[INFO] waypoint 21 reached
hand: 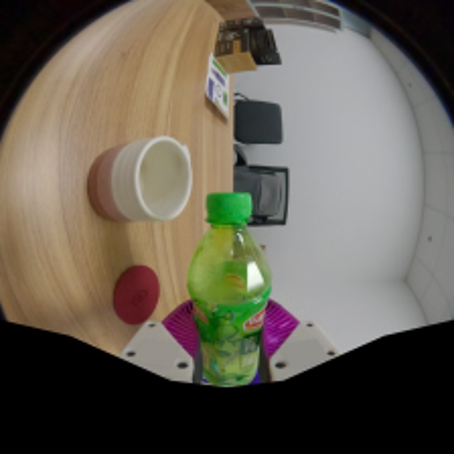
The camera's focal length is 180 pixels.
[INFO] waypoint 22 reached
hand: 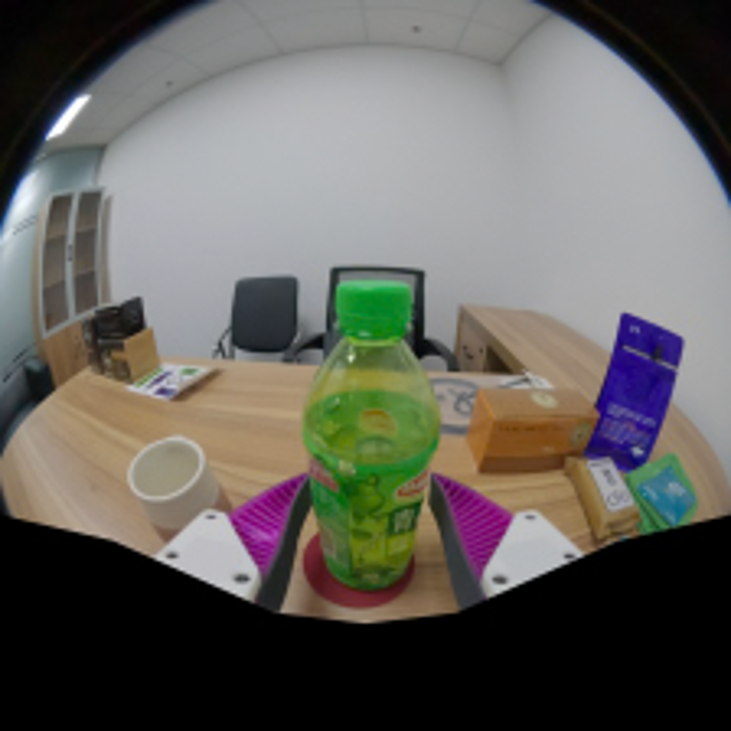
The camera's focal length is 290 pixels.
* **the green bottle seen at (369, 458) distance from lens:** 10.1 cm
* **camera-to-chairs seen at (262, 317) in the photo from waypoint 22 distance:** 133.2 cm
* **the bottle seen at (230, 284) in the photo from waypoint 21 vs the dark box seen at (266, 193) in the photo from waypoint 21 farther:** The dark box
